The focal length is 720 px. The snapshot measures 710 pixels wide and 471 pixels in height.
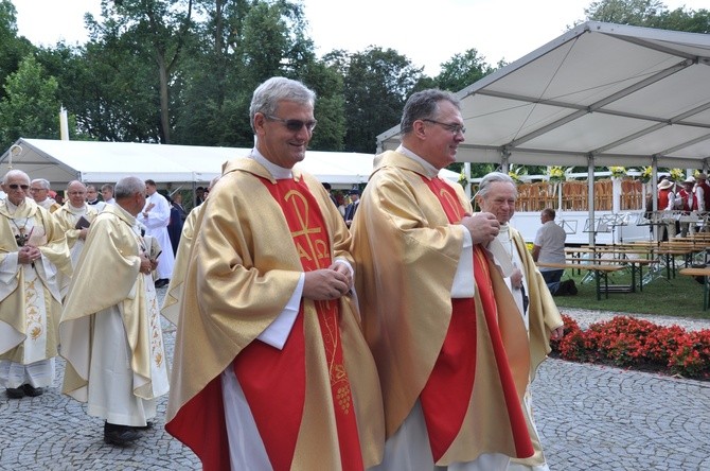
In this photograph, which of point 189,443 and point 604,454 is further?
point 604,454

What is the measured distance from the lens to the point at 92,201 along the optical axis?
590 inches

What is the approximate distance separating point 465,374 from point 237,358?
1.09 metres

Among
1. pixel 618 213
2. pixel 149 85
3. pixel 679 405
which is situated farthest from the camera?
pixel 149 85

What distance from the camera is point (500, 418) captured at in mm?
3355

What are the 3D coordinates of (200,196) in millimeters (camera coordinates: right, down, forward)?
(-3882, -974, 18156)

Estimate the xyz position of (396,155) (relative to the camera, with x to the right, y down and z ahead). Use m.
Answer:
(0.21, -0.40, 3.63)

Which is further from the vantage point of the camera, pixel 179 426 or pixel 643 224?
pixel 643 224

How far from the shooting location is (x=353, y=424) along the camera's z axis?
299 centimetres

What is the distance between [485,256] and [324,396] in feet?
4.10

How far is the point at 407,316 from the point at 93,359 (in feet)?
9.41

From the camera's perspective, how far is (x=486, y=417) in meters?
3.35

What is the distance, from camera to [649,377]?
270 inches

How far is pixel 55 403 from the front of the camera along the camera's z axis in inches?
253

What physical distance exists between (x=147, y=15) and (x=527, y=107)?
113 feet

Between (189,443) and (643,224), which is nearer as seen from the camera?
(189,443)

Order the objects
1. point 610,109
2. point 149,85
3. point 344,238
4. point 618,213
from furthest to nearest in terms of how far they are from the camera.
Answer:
point 149,85 > point 618,213 > point 610,109 > point 344,238

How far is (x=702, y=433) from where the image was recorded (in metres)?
5.12

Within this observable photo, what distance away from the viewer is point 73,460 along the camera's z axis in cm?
487

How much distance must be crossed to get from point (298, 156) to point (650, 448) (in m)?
3.38

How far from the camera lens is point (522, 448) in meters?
3.28

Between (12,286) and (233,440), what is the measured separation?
4653 millimetres

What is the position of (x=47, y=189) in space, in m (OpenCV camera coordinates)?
(-4.08, -0.61, 9.55)
